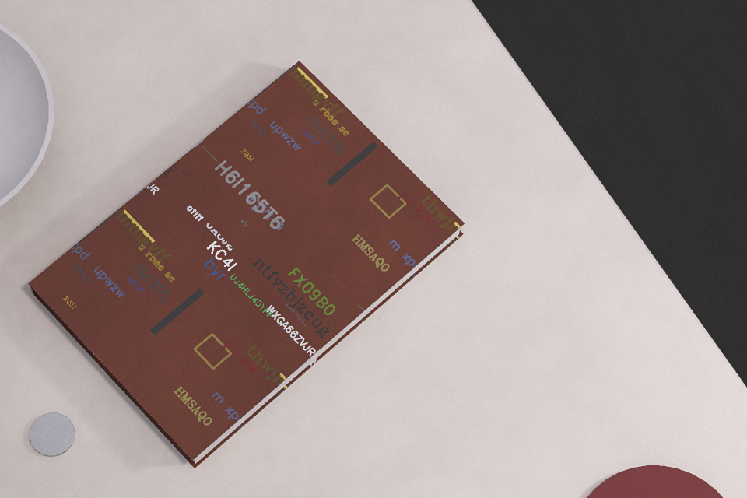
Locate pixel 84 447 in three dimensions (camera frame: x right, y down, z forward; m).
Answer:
(-0.156, 0.107, 1.168)

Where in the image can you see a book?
[247,262]

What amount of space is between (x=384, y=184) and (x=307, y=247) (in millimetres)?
57

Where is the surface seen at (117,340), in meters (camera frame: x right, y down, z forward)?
(-0.139, 0.049, 1.172)

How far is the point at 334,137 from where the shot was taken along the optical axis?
1.217 metres

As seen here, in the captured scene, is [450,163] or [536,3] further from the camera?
[536,3]

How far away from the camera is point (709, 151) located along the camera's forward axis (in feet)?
5.816

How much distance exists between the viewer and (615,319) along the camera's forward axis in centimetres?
119.5

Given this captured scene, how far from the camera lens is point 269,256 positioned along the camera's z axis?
1.191 m

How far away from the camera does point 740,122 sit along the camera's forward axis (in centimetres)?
168.3

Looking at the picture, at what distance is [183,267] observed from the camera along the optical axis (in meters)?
1.188

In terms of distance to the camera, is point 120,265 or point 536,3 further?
point 536,3

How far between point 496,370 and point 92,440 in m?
0.222

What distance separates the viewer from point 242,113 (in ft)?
4.010

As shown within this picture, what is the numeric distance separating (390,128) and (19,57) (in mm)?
214

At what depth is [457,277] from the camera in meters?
1.204

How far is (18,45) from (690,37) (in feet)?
2.116

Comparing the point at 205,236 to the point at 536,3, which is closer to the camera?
the point at 205,236
